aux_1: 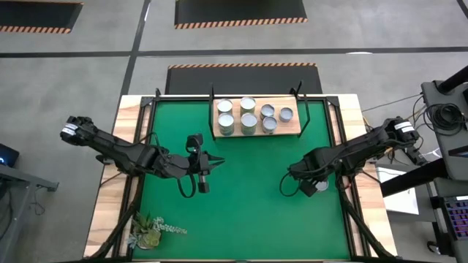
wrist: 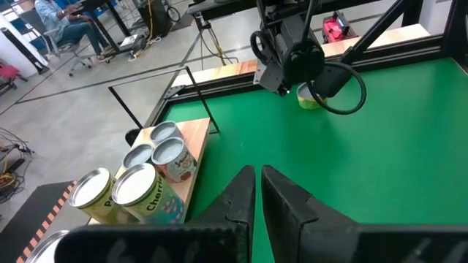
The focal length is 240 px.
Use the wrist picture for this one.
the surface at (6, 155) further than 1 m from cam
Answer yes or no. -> yes
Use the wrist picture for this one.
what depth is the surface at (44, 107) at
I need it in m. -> 3.76 m
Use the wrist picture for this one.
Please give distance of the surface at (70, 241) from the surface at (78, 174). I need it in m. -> 2.60 m
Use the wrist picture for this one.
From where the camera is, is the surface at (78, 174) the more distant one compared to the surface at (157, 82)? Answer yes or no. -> no
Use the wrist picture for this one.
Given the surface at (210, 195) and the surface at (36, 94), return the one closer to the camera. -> the surface at (210, 195)
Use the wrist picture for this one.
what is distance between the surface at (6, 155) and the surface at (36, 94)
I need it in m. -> 2.17 m
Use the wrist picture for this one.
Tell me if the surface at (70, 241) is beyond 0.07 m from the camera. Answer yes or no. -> no
